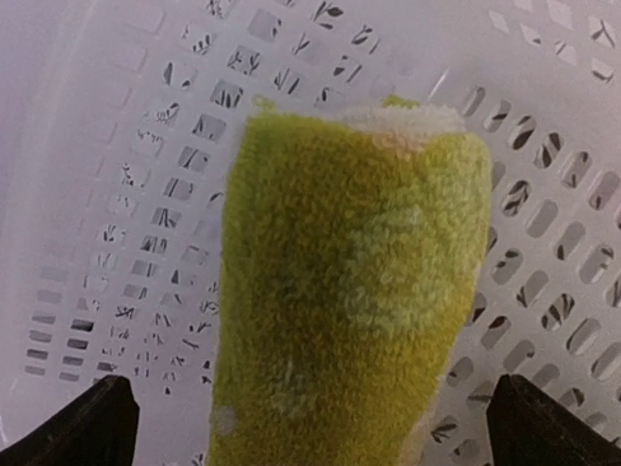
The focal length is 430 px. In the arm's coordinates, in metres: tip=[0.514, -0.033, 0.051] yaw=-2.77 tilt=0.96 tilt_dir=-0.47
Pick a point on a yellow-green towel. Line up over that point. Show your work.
Yellow-green towel: pixel (356, 220)
Where the gripper would land: (312, 406)
Gap right in the picture ≈ 0.027 m
Gap up in the picture ≈ 0.040 m
Picture right, in the arm's axes = (cos(yaw), sin(yaw)) = (cos(-2.77), sin(-2.77)) = (-0.932, -0.363)
Picture up, in the arm's axes = (-sin(yaw), cos(yaw)) = (0.363, -0.932)
Move = gap right * picture right + gap up * picture up = 0.027 * (-0.932, -0.363) + 0.040 * (0.363, -0.932) = (-0.011, -0.047) m
Goal = tip + move = (0.514, -0.033) + (-0.011, -0.047) = (0.503, -0.080) m
Length of the move = sqrt((-0.011)^2 + (-0.047)^2) = 0.048 m
Lined up to begin with (within 0.02 m)? 0.048 >= 0.02, so no
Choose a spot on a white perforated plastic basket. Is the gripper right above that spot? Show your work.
White perforated plastic basket: pixel (554, 13)
Where the gripper would land: (312, 406)
Gap right in the picture ≈ 0.061 m
Gap up in the picture ≈ 0.084 m
Picture right, in the arm's axes = (cos(yaw), sin(yaw)) = (cos(-2.77), sin(-2.77)) = (-0.932, -0.363)
Picture up, in the arm's axes = (-sin(yaw), cos(yaw)) = (0.363, -0.932)
Move = gap right * picture right + gap up * picture up = 0.061 * (-0.932, -0.363) + 0.084 * (0.363, -0.932) = (-0.026, -0.100) m
Goal = tip + move = (0.514, -0.033) + (-0.026, -0.100) = (0.488, -0.133) m
Length of the move = sqrt((-0.026)^2 + (-0.100)^2) = 0.103 m
Lined up (within 0.02 m)? 0.103 >= 0.02, so no
